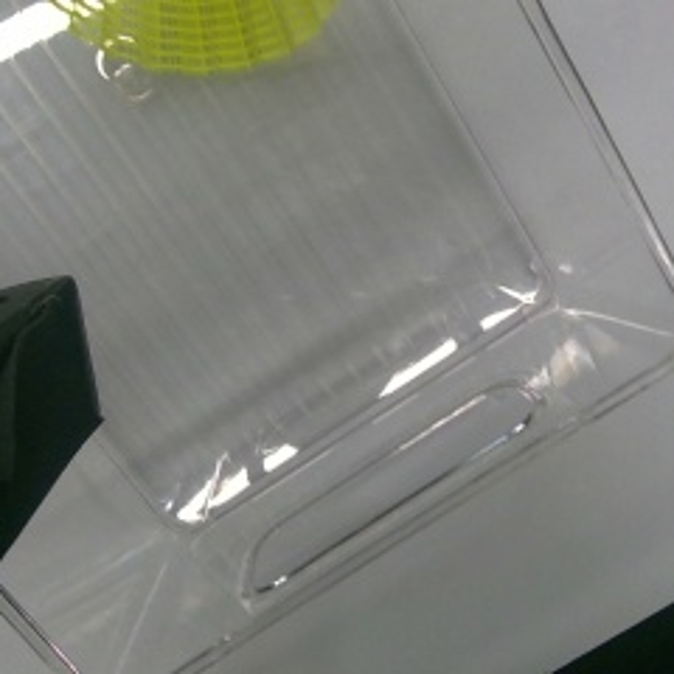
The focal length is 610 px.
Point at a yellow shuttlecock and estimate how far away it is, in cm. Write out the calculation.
Location: (181, 35)
Edge pixels: (82, 37), (310, 37)
Size in the image = 310 - 82 = 228 px
Actual size ≈ 6.3 cm
Depth = focal length * actual size / size in the image = 610 * 6.3 / 228 = 16.9 cm
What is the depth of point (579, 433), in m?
0.215
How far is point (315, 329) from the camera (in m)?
0.197
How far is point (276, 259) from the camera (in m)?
0.190
